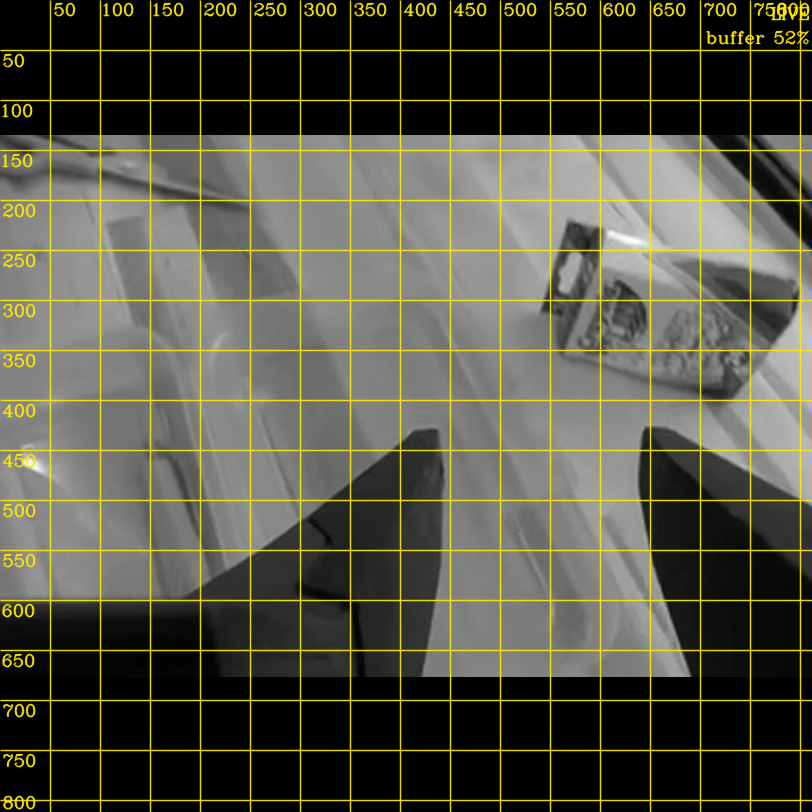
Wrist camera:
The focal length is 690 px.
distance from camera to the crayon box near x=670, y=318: 13.5 in
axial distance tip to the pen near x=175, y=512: 6.4 in
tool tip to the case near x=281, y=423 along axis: 8.2 in
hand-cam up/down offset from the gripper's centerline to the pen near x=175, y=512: down by 4.9 in
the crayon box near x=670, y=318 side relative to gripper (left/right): right
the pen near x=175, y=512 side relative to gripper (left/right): left
